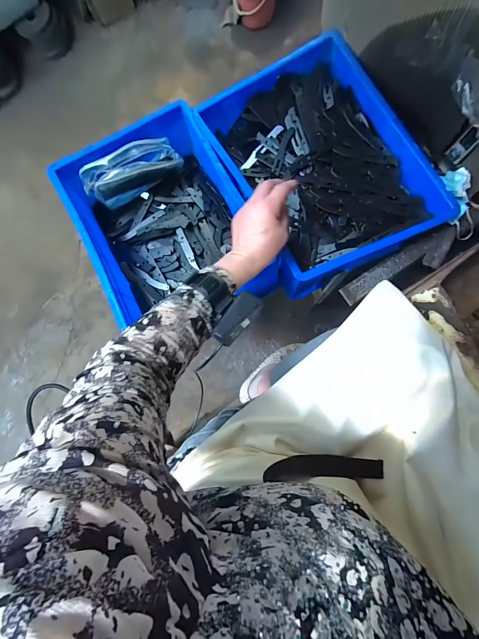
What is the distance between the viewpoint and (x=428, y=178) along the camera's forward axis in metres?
0.490

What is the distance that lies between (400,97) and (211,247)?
470mm

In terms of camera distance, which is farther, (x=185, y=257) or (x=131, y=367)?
(x=185, y=257)

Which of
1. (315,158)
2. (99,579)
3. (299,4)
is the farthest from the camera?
(299,4)

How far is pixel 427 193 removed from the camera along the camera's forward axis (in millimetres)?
504

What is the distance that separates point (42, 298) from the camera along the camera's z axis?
139.0 centimetres

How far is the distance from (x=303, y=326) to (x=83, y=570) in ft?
3.706

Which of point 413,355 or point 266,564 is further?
point 413,355

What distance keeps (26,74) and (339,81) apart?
183.1cm

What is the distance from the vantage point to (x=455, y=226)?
0.516 m

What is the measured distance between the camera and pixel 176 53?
1432mm

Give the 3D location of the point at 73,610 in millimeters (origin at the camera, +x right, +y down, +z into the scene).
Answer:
(-52, 91, 90)

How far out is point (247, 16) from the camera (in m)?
1.361

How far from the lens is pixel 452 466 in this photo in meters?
0.383

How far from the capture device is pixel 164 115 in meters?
0.572

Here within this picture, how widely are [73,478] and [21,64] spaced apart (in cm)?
220.6

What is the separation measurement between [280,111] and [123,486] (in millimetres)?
645

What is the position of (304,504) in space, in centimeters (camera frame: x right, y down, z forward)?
(4.6, 13.0, 20.2)

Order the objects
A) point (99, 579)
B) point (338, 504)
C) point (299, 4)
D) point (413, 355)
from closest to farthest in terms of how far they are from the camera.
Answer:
point (99, 579)
point (338, 504)
point (413, 355)
point (299, 4)

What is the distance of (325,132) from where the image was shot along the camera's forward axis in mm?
537

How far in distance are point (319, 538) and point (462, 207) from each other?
1.909ft

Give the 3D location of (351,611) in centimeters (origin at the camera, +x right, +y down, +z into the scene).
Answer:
(6.1, 15.9, 15.5)

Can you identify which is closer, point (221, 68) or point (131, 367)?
point (131, 367)
